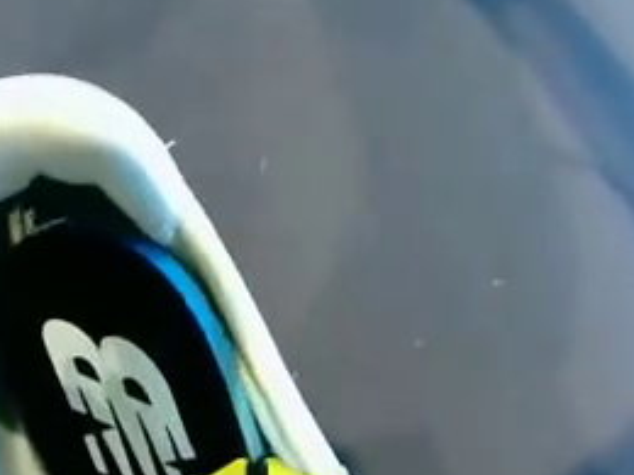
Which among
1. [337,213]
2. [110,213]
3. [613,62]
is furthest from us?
[613,62]

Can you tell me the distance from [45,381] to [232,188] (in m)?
0.11

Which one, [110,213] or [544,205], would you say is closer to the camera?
[110,213]

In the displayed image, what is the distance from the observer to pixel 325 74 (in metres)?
0.23

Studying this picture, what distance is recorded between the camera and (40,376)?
10.3cm

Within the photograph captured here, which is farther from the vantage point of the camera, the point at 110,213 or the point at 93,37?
the point at 93,37

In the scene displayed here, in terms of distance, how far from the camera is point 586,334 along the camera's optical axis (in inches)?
9.40

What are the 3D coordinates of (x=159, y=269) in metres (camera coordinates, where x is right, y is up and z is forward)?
(-0.028, -0.006, 0.090)

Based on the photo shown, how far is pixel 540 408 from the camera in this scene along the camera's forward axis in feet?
0.72

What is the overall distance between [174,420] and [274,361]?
0.03m

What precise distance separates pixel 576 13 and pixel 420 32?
160 mm

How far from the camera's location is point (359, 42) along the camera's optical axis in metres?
0.24

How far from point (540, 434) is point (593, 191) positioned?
141mm

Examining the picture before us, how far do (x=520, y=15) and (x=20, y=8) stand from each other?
28.5 cm

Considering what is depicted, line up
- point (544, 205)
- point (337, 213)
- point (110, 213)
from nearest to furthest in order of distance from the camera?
point (110, 213), point (337, 213), point (544, 205)

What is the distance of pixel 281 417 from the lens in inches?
3.78

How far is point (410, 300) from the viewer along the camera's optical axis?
0.690 ft

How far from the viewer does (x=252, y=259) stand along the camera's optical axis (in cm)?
19.4

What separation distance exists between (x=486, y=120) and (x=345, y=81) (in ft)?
0.26

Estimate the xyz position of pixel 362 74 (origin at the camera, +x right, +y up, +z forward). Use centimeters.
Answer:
(2.2, 7.7, 23.5)

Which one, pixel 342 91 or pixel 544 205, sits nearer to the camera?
pixel 342 91

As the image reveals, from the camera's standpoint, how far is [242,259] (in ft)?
0.63

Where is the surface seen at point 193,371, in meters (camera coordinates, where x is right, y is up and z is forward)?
(-0.024, -0.026, 0.097)
